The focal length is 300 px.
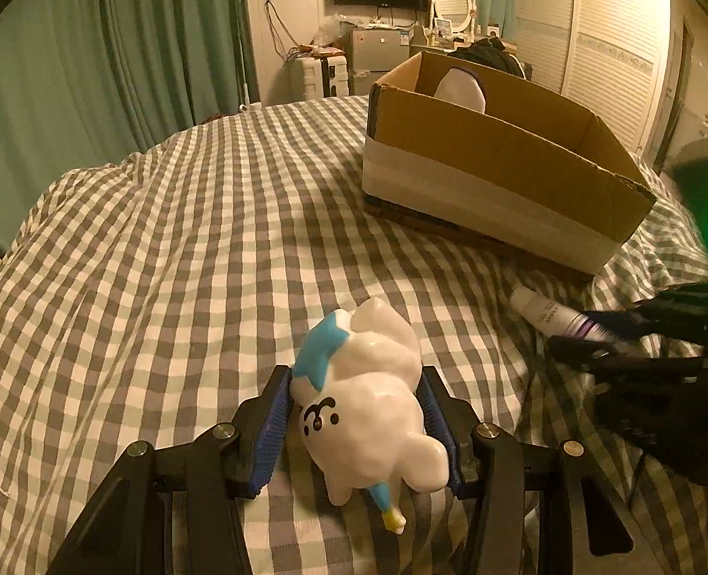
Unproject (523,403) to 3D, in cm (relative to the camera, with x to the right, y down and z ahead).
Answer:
(11.0, 7.5, 16.4)

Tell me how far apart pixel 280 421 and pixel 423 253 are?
0.166m

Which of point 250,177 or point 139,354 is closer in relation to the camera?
point 139,354

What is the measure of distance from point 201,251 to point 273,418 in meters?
0.165

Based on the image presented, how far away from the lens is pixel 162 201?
24.8 cm

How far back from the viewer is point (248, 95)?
174.1 centimetres

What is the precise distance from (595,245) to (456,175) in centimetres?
12.9

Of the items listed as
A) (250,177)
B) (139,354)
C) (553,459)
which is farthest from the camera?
(250,177)

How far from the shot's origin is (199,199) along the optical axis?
25.4cm

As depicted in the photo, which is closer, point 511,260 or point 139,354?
point 139,354

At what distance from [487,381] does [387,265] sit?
0.101 meters

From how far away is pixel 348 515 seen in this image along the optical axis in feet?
0.318

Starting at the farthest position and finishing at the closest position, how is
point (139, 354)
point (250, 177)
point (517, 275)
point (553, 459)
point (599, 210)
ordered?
point (250, 177)
point (517, 275)
point (599, 210)
point (139, 354)
point (553, 459)

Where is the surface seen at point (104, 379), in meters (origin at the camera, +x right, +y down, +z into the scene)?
(-0.139, 0.050, 0.120)

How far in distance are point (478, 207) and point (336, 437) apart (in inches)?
7.50

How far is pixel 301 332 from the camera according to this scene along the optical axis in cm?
16.1

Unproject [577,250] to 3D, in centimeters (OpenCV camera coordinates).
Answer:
(18.0, -3.1, 19.5)

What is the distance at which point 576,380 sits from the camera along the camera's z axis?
0.162 meters

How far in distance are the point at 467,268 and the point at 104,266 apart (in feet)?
0.907

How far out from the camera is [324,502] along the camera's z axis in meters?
0.100

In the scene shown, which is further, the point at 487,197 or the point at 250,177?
the point at 250,177

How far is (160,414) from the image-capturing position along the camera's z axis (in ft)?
0.387

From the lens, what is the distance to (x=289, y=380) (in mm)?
103
